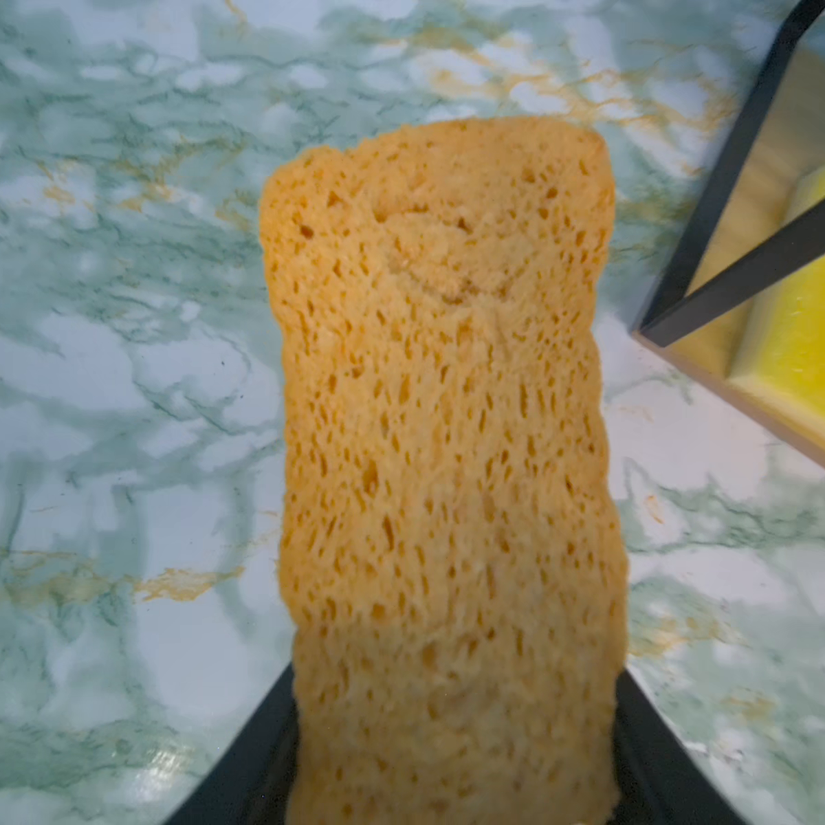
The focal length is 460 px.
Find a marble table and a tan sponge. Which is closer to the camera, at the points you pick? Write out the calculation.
Marble table: at (12, 428), depth ≈ 17.6 cm
Tan sponge: at (442, 428), depth ≈ 7.0 cm
Depths: 7.0 < 17.6
Answer: tan sponge
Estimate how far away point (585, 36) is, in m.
0.26
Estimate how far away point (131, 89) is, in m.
0.21
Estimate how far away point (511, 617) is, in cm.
6.5
